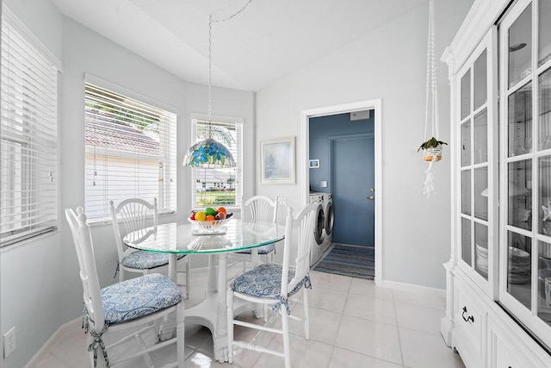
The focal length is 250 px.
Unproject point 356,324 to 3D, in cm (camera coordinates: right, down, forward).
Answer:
(66, 114, 205)

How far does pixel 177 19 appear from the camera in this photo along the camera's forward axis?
2154 millimetres

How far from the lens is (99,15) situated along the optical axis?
201 cm

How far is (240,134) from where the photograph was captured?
3.60 m

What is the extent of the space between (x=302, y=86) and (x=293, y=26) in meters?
0.86

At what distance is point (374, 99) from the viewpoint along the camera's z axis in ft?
9.27

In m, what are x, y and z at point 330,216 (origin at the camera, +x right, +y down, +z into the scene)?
(0.93, 0.55, 4.27)

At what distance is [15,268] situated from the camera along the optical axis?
1.48 metres

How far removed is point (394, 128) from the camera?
2730mm

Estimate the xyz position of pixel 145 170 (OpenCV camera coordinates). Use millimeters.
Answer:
(-1462, -154, 2826)

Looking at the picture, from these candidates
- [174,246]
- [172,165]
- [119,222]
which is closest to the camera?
[174,246]

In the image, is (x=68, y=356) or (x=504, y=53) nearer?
(x=504, y=53)

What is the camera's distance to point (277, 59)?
2977 mm

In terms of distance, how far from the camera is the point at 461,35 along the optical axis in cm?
152

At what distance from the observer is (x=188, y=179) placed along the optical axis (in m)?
3.33

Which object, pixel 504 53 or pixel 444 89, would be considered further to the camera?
pixel 444 89

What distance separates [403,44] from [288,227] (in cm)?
248

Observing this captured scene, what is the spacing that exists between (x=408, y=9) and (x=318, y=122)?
2.13 m

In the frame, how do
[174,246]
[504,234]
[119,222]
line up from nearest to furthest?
[504,234] → [174,246] → [119,222]

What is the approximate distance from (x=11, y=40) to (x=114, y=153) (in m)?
1.12

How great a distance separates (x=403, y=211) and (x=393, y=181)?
34cm

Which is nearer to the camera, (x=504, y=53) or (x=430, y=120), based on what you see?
(x=504, y=53)

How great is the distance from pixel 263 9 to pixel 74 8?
1.46 metres
